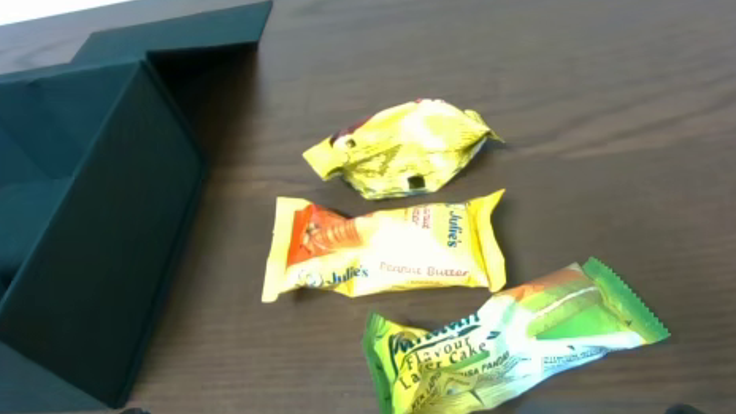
What's nearer the camera in this picture, the crumpled yellow packet seen at (402, 146) or the green packet seen at (508, 340)? -> green packet
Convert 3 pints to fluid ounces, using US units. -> Three US pints is 48 US fluid ounces.
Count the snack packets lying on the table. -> Three packets
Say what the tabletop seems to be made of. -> The tabletop seems to be made of wood.
Is the breadth of the crumpled yellow packet seen at (402, 146) smaller than 4 centimetres? -> No
The crumpled yellow packet seen at (402, 146) length (cm)? Digits only. -> 8.6
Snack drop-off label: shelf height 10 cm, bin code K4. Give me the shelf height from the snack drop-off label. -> The shelf height is 10 cm.
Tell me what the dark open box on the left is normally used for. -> Holding or storing things
